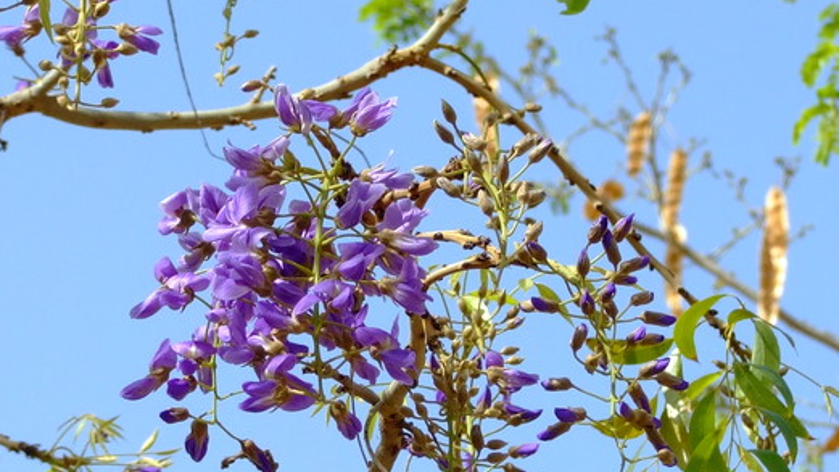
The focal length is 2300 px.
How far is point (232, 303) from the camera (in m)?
0.84
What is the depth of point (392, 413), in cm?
84.4
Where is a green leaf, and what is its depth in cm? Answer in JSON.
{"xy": [699, 453], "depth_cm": 88.5}
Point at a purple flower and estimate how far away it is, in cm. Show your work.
Location: (277, 395)
Edge pixels: (239, 405), (316, 393)
Span in the image = √((316 − 239)² + (405 − 393)²) = 78 px
Physical span ≈ 2.8 cm
Depth = focal length × physical span ÷ span in the image = 2300 × 2.8 ÷ 78 = 82.6 cm
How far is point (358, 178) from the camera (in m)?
0.84
